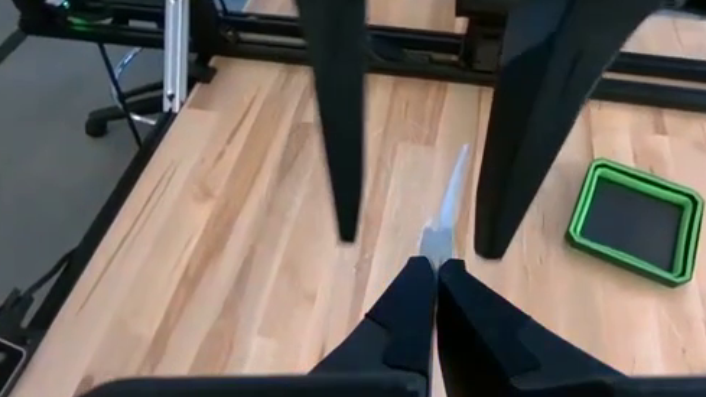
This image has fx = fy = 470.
**Question:** How much distance separates the camera from the green tray @ column 637, row 221? Reply in plain English.
**Answer:** Around 44.1 cm.

**Question:** Distance from the green tray @ column 637, row 221 to point column 227, row 227? Reply in plain English.
**Answer:** Close to 41.2 cm.

**Question:** Depth to point column 641, row 61, please. Reply in plain English.
**Answer:** Looks like 56.0 cm.

**Question:** I want to know how far point column 308, row 293 is from the camera. Reply in plain English.
**Answer:** The depth is 43.8 cm.

**Question:** Depth reading at point column 231, row 326? Reply in plain English.
**Answer:** 42.6 cm.

**Question:** Between point column 308, row 293 and point column 256, row 256, what's the distance? Reply in plain English.
**Answer:** Around 6.7 cm, point to point.

